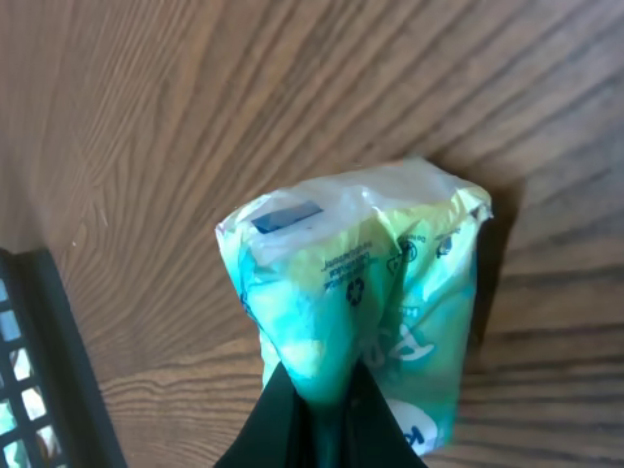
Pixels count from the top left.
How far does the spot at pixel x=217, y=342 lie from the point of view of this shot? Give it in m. 0.209 metres
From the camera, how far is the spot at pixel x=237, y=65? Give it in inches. 5.8 inches
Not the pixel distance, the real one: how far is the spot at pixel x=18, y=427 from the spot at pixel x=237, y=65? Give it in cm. 38.2 centimetres
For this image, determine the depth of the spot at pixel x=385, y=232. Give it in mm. 80 millimetres
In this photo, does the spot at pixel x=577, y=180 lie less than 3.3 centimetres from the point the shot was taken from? Nope
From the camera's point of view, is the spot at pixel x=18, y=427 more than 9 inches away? Yep
